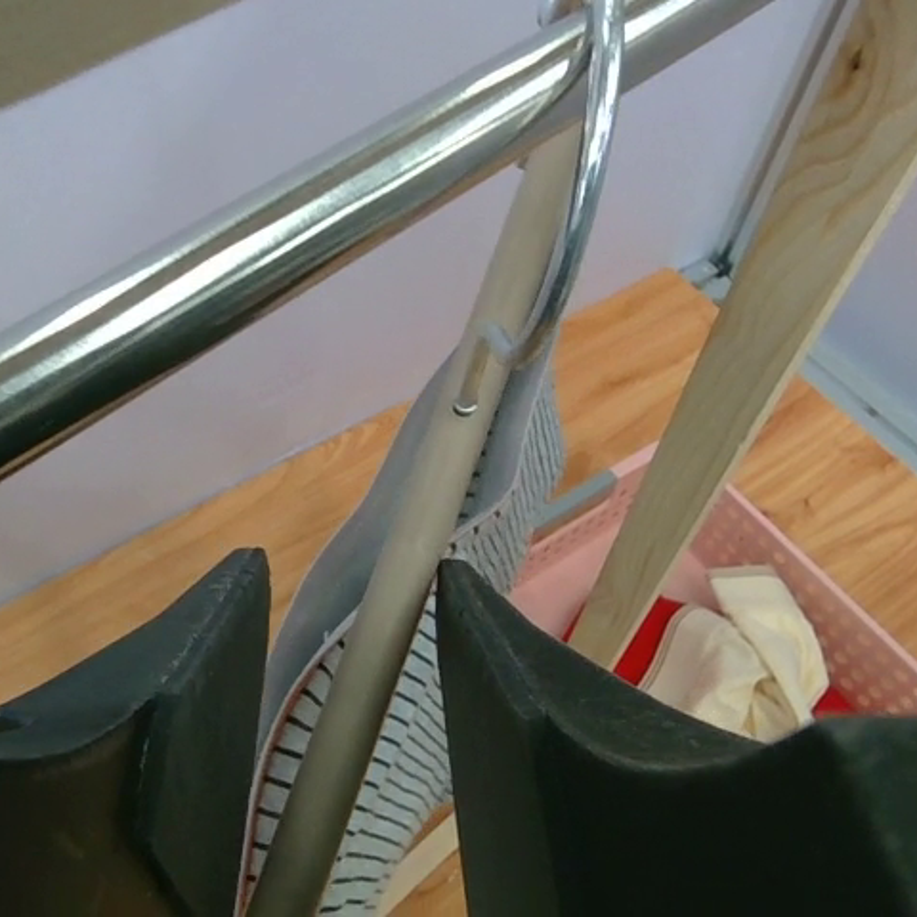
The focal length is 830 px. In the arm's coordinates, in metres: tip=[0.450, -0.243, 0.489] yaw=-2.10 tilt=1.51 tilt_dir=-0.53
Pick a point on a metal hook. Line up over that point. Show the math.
Metal hook: at (507, 348)
Where the gripper would land: below the picture
Error right in the picture ≈ 0.028 m
Error up in the picture ≈ 0.021 m
Picture right, in the arm's axes = (cos(yaw), sin(yaw)) = (cos(-2.10), sin(-2.10)) = (-0.505, -0.863)
Picture up, in the arm's axes = (-sin(yaw), cos(yaw)) = (0.863, -0.505)
Move = error right * picture right + error up * picture up = 0.028 * (-0.505, -0.863) + 0.021 * (0.863, -0.505) = (0.004, -0.035) m
Goal = tip + move = (0.450, -0.243) + (0.004, -0.035) = (0.454, -0.278) m
Distance to move = sqrt(0.004^2 + (-0.035)^2) = 0.035 m
Already lined up (within 0.02 m)? 0.035 >= 0.02, so no
